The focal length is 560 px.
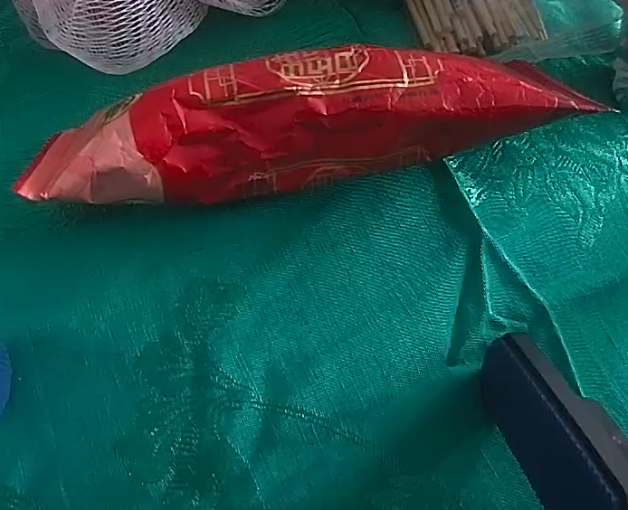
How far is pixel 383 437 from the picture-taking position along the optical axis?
4.53 inches

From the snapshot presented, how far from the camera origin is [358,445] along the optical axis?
114mm

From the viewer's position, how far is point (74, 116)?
0.472 ft

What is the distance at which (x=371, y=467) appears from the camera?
0.112 metres

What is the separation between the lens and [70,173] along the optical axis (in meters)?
0.111

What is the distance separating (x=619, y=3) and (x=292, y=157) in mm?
116

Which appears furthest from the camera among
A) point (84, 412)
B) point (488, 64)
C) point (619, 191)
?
point (619, 191)

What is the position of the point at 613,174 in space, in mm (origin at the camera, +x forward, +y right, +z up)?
(155, 94, 22)

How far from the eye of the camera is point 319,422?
115 millimetres

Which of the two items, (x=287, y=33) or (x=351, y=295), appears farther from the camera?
(x=287, y=33)

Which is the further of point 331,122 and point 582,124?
point 582,124

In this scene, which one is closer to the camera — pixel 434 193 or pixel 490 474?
pixel 490 474

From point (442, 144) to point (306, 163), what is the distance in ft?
0.110

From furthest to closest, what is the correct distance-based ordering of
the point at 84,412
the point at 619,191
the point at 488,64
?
the point at 619,191, the point at 488,64, the point at 84,412

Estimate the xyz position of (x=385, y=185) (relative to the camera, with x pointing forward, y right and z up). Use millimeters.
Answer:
(144, 19, 18)

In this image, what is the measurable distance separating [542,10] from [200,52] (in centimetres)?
11.6

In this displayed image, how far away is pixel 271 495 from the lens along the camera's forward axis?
107 millimetres

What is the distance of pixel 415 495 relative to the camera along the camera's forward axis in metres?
0.109

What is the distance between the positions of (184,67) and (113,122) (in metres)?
0.050

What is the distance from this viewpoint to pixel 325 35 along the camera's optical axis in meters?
0.168

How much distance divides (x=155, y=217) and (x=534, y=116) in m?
0.097

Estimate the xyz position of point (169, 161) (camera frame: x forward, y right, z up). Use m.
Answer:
(0.116, -0.031, 0.020)

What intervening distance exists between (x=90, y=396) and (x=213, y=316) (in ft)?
0.108
